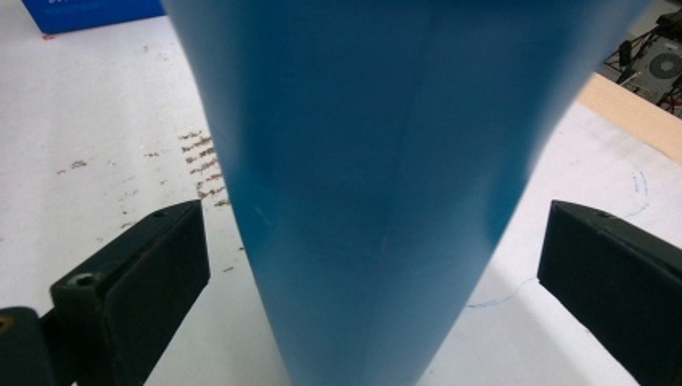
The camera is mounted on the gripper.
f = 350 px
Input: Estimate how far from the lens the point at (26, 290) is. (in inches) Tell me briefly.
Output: It's about 6.5 inches away.
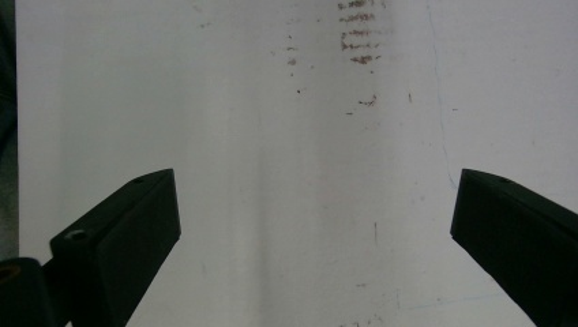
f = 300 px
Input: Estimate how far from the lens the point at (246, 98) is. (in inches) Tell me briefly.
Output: It's about 8.4 inches away.
